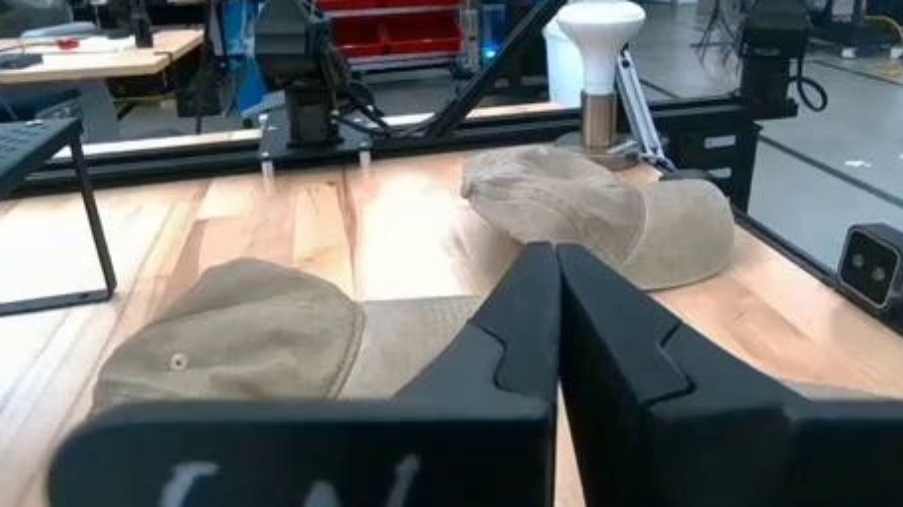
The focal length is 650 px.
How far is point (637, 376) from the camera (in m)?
0.07
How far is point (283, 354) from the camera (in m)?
0.34
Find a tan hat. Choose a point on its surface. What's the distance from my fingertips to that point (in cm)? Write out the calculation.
Where the fingertips would meet: pixel (560, 277), depth ~ 11.0 cm
Tan hat: pixel (657, 227), depth ~ 48.4 cm
Ahead = object depth - fingertip depth = 48.4 - 11.0 = 37.4 cm
Right of the fingertips ~ 10.8 cm
Down from the fingertips ~ 2.8 cm
Distance = sqrt(ahead**2 + right**2 + down**2) = sqrt(37.4**2 + 10.8**2 + 2.8**2) = 39.0 cm
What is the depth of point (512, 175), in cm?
50.1
